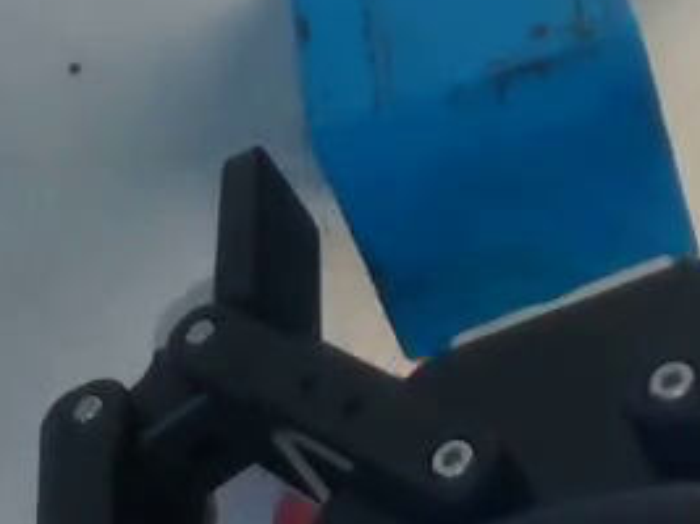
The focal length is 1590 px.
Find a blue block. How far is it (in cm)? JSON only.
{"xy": [483, 113], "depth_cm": 22.7}
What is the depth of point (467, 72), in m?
0.227
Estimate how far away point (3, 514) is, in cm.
34.2
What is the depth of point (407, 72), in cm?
23.2
